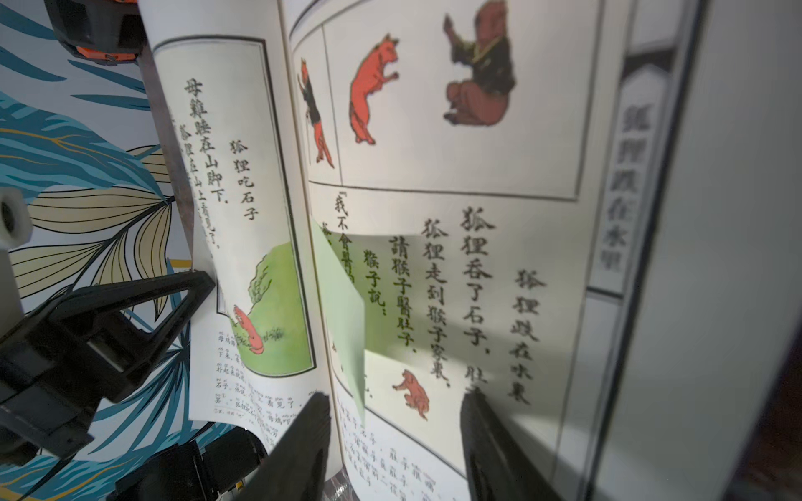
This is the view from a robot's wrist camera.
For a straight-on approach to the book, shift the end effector 0.7 centimeters to the right and 7.4 centimeters up.
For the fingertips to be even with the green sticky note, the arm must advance 3.8 centimeters.
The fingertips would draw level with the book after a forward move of 2.1 centimeters.
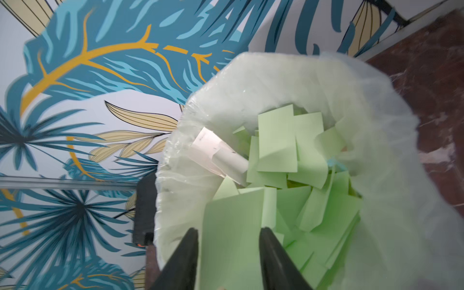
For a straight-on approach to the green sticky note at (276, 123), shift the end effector 6.0 centimeters to the right and 1.5 centimeters up.
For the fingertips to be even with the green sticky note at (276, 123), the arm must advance 13.5 centimeters.
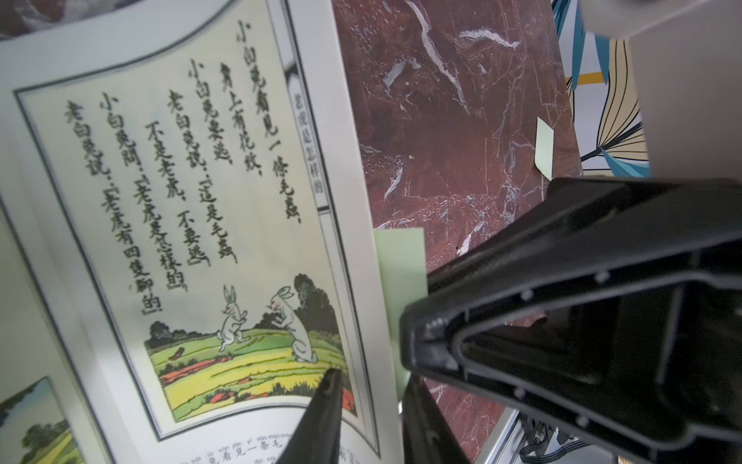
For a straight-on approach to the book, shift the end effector 7.4 centimeters to the left and 2.2 centimeters up.
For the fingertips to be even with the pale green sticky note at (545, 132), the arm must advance 33.1 centimeters.
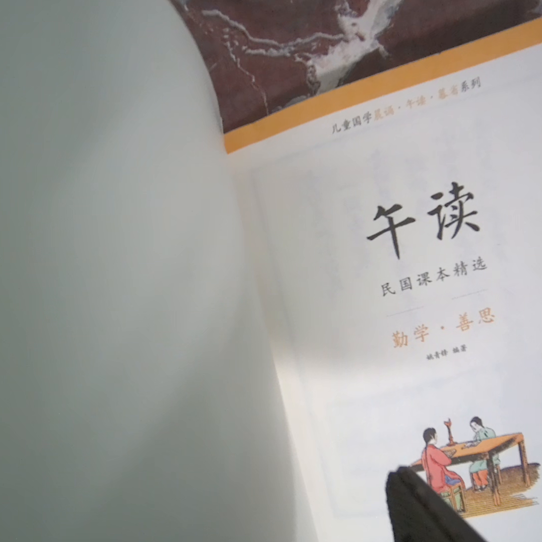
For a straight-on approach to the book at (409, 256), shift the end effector 7.4 centimeters to the right and 3.0 centimeters up.
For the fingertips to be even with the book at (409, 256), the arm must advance 8.3 centimeters.
